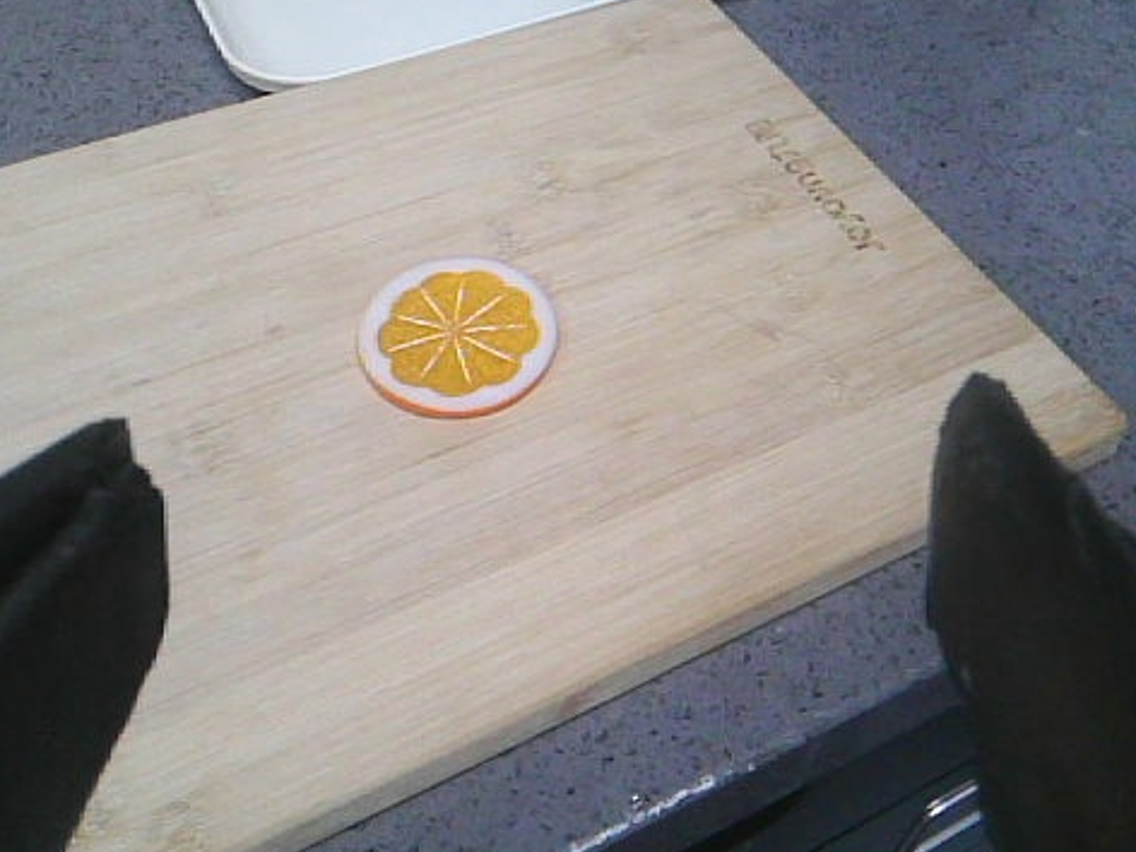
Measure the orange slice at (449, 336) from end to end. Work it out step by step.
True span ≈ 5.7 cm
Opposite edges: (359, 336), (557, 336)
Span in pixels = 557 - 359 = 198 px
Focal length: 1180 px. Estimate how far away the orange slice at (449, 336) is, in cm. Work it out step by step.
Depth = focal length × true span / span in pixels = 1180 × 5.7 / 198 = 34.0 cm
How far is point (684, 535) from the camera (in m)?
0.302
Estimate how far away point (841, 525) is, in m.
0.304
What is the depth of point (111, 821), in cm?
25.1
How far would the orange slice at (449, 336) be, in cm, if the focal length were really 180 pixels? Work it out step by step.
Depth = focal length × true span / span in pixels = 180 × 5.7 / 198 = 5.2 cm
